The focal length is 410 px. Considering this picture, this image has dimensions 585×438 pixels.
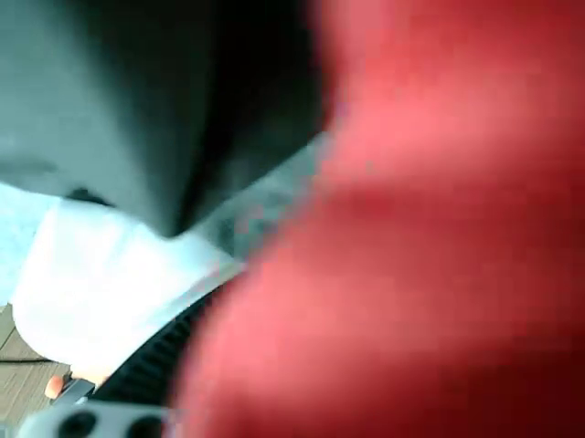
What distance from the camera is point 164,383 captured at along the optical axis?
0.275 ft

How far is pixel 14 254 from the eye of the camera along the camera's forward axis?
0.653 feet

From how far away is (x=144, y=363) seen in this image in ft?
0.291

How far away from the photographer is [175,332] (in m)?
0.101

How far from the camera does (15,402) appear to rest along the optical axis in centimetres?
37.0

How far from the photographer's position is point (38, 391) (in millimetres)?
375
